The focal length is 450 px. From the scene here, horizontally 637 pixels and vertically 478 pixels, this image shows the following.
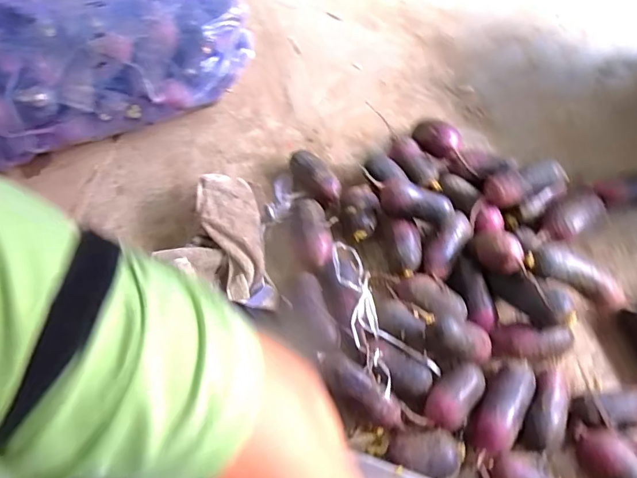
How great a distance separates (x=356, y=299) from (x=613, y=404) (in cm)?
38.5

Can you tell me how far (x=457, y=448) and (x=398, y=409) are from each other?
0.090m

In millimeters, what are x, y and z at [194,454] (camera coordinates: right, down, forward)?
(-46, 80, 168)

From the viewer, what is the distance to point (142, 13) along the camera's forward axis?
2.737 feet

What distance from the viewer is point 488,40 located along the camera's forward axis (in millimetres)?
1074

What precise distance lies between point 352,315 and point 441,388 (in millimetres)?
163

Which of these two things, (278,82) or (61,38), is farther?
(278,82)

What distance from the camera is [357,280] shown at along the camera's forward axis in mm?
719

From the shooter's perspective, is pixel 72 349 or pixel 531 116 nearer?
pixel 72 349

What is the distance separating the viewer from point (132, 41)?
32.02 inches

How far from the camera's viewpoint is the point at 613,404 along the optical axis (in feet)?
2.067

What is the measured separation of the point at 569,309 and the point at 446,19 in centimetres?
80.1

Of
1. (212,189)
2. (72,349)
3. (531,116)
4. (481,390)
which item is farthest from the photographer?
(531,116)

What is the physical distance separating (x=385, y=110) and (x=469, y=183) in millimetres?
279

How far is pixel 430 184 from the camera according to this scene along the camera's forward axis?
31.95 inches

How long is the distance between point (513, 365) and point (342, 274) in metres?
0.286

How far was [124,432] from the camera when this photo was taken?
151mm

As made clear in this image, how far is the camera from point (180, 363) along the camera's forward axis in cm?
16.2

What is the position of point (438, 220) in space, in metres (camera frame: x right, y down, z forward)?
(0.198, -0.031, 0.740)

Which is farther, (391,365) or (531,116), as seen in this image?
(531,116)

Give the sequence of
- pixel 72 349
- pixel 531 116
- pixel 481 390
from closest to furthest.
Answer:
1. pixel 72 349
2. pixel 481 390
3. pixel 531 116

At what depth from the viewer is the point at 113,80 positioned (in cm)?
83.0

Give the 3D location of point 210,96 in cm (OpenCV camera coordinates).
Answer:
(-21.8, -28.6, 90.6)
